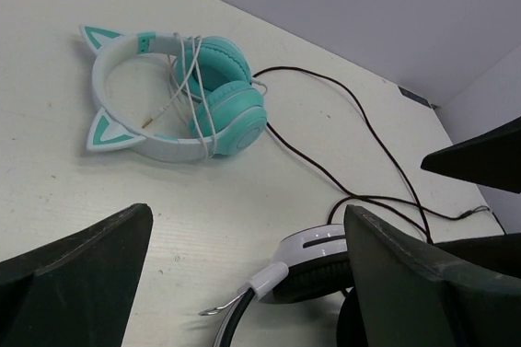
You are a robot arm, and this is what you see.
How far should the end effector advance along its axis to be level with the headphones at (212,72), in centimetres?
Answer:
About 27.4 cm
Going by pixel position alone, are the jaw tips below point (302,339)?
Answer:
No
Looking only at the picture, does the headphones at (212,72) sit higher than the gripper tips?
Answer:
Yes
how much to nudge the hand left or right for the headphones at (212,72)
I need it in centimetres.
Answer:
5.1 cm to the left
